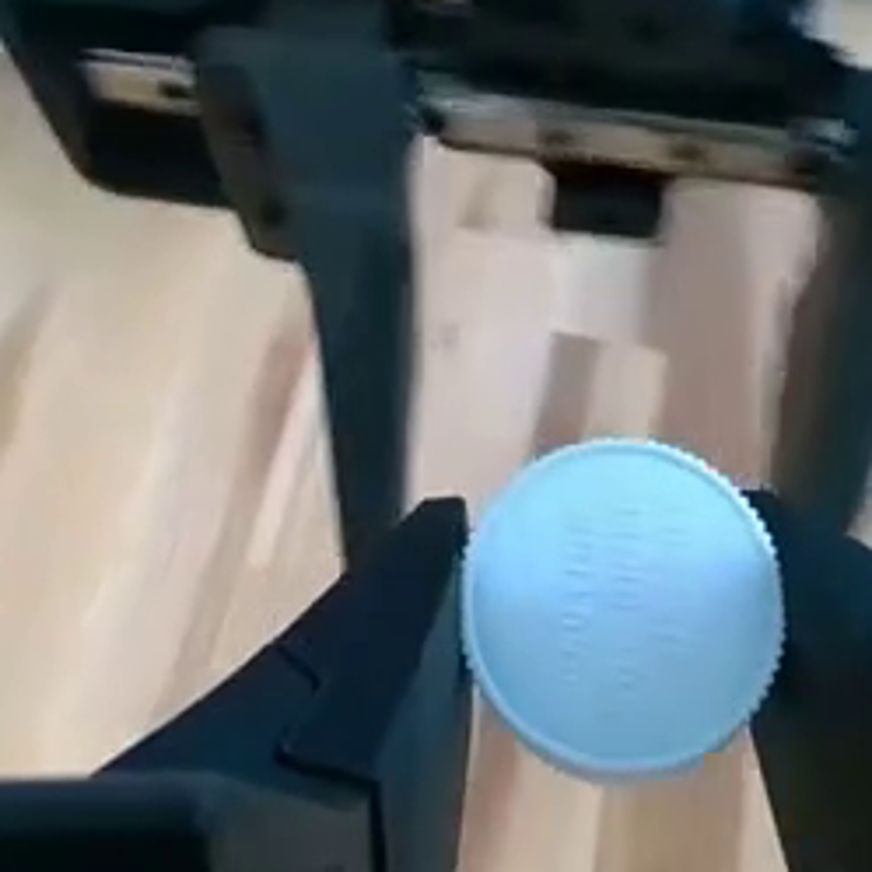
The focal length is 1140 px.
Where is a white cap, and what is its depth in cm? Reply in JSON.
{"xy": [625, 590], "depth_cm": 8.9}
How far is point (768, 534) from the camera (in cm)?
9.4
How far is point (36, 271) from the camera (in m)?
0.438
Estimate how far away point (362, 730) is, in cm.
6.3
